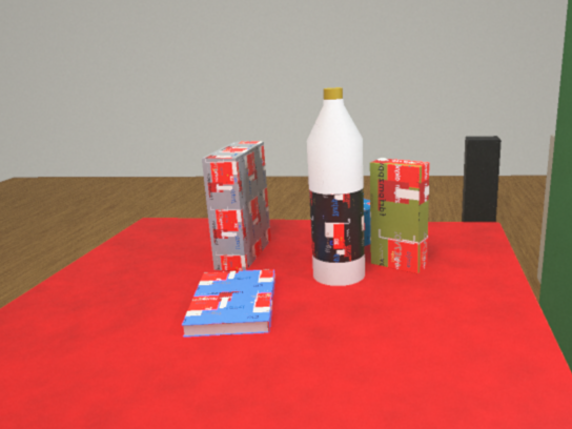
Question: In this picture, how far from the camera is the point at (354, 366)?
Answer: 62.7 centimeters.

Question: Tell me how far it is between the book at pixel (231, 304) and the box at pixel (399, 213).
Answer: 31.3 centimeters.

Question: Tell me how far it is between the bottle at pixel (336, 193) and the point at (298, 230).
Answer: 32.9 centimeters.

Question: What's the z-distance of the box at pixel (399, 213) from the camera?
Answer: 85.7 centimeters.

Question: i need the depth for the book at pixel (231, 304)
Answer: 76.5 centimeters.

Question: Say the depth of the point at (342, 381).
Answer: 60.1 centimeters.

